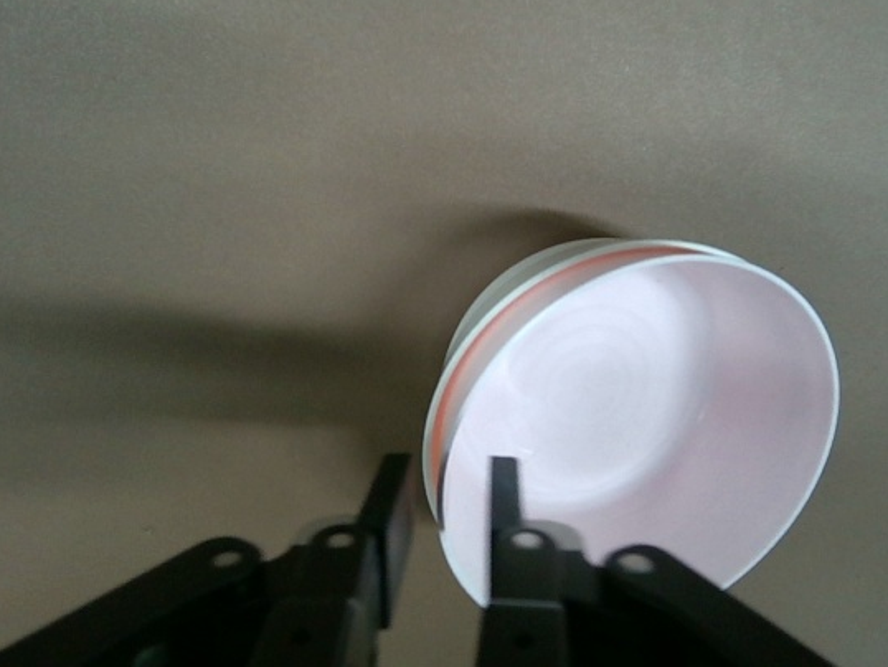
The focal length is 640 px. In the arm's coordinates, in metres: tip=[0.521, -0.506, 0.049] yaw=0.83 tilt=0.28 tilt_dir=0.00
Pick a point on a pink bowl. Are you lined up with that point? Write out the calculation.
Pink bowl: at (652, 418)
Spot straight below the gripper: (447, 504)
Offset right in the image: about 0.074 m
Offset up in the image: about -0.002 m
Image right, in the arm's axes = (cos(yaw), sin(yaw)) = (cos(0.83), sin(0.83)) = (0.675, 0.738)
Image up, in the arm's axes = (-sin(yaw), cos(yaw)) = (-0.738, 0.675)
Move = offset right * image right + offset up * image up = 0.074 * (0.675, 0.738) + (-0.002) * (-0.738, 0.675) = (0.051, 0.053) m
Goal = tip + move = (0.521, -0.506) + (0.051, 0.053) = (0.572, -0.453) m
Length of the move = sqrt(0.051^2 + 0.053^2) = 0.074 m
Lined up (within 0.02 m)? 0.074 >= 0.02, so no
